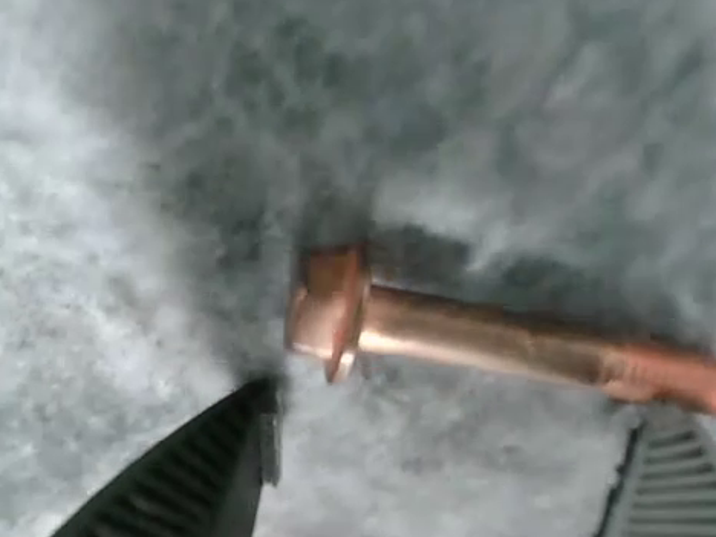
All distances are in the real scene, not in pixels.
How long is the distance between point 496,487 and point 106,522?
79 mm

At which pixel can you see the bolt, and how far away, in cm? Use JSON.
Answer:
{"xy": [507, 344], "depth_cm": 11.5}

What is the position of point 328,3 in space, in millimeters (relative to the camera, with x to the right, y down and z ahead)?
(-4, -38, 102)

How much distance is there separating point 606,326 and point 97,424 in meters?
0.096

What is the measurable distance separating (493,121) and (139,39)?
2.16 inches

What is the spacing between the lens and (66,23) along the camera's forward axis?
0.332ft

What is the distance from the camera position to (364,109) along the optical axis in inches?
4.24

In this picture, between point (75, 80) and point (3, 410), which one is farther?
point (3, 410)

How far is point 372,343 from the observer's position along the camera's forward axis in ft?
0.378

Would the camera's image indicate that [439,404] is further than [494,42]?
Yes

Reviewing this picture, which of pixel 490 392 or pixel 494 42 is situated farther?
pixel 490 392

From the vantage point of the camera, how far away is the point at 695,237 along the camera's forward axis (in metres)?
0.117

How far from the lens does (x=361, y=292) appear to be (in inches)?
4.39

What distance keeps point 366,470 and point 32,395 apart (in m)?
0.066

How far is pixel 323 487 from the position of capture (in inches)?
5.45

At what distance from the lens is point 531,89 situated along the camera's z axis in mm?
107

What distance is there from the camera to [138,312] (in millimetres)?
121

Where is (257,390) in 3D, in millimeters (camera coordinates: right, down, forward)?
(-18, 23, 125)
